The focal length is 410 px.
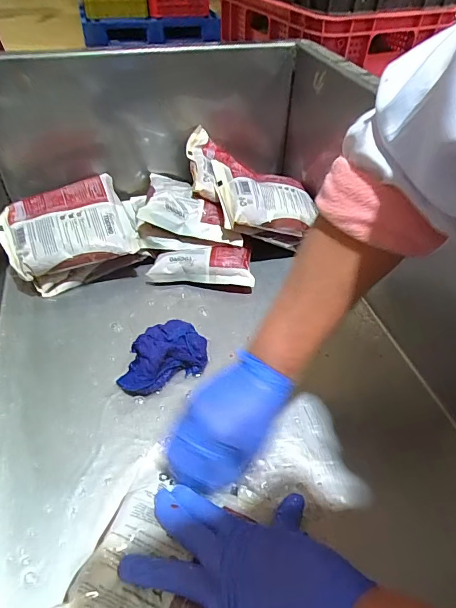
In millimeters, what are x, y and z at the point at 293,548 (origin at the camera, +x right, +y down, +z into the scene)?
(45, 166, 278)

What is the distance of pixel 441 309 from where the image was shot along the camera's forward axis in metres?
0.56

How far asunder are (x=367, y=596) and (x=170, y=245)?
0.45m

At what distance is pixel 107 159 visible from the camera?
2.226 ft

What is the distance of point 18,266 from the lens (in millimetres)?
511

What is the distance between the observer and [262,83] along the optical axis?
0.65m

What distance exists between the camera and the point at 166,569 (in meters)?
0.29

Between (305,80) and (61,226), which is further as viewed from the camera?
(305,80)

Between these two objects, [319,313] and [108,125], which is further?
[108,125]

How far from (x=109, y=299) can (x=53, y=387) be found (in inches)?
5.67

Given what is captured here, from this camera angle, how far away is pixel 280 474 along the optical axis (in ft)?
1.27

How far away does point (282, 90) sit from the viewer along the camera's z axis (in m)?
0.68

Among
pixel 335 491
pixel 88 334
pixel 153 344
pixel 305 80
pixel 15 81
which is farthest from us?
pixel 305 80

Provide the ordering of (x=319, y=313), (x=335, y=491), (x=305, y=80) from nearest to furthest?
(x=319, y=313) → (x=335, y=491) → (x=305, y=80)

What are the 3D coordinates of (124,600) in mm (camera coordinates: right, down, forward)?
(-72, 208, 287)

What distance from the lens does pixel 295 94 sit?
64.7cm

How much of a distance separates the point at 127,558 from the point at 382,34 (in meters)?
0.95

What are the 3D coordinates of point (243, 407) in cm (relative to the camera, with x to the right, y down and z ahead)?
(1.3, 8.6, 34.1)

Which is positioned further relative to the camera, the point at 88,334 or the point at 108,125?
the point at 108,125

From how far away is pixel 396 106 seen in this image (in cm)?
26.6

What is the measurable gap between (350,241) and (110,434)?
0.29m

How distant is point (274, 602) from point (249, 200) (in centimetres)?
44.0

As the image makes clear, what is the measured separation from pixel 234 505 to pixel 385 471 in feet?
0.96
